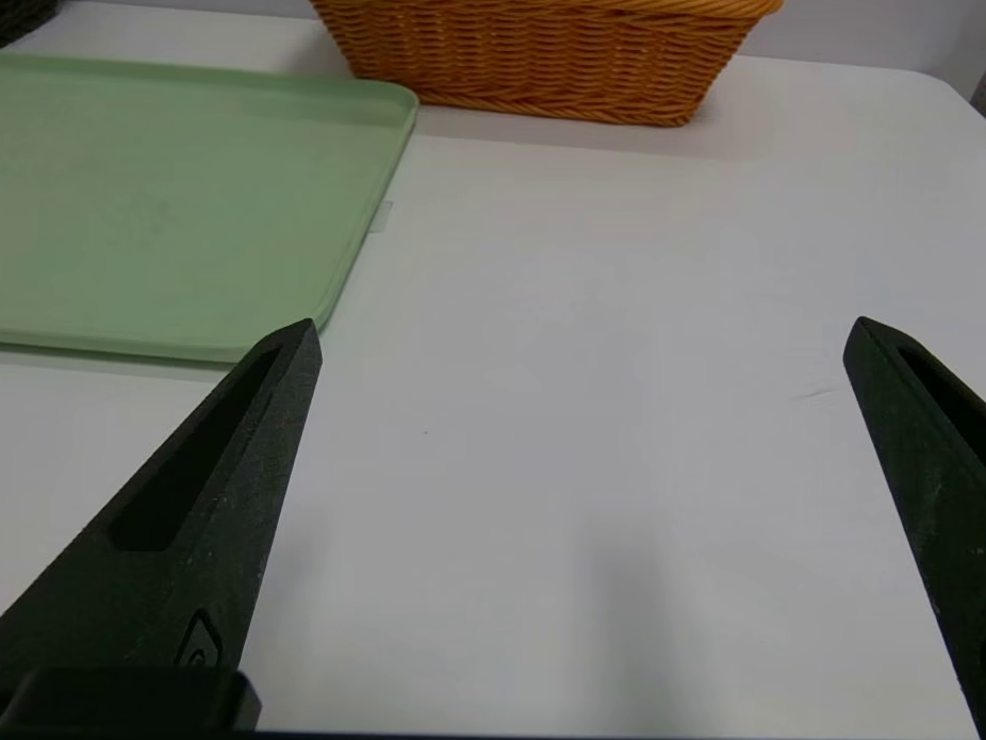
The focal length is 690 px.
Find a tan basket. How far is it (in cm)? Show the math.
Position in the image: (574, 50)
Edges: (344, 54), (733, 54)
Span in the image = 733 - 344 = 389 px
True span ≈ 23.8 cm
Distance from the camera = focal length · true span / span in the image = 690 · 23.8 / 389 = 42.2 cm
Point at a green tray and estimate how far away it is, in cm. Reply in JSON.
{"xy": [92, 204], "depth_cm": 34.2}
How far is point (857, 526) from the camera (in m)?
0.227
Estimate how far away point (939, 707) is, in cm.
18.4
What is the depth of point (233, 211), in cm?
34.5
